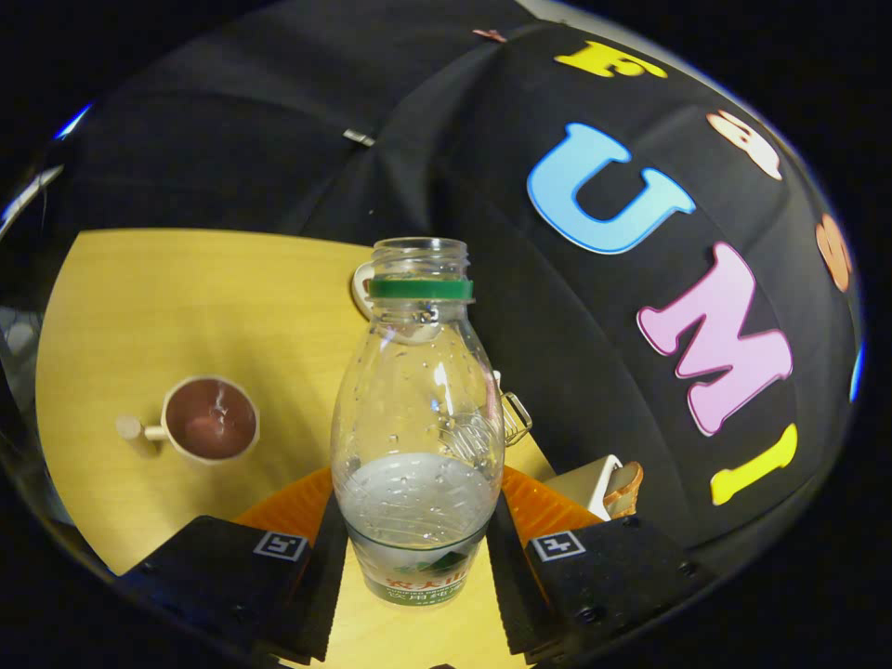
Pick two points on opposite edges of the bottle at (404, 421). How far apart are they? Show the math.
Physical size ≈ 5.6 cm
Endpoints: (333, 421), (502, 421)
Apparent size = 502 - 333 = 169 px
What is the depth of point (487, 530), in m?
0.10
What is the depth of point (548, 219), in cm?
53.2
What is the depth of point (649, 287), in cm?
43.1
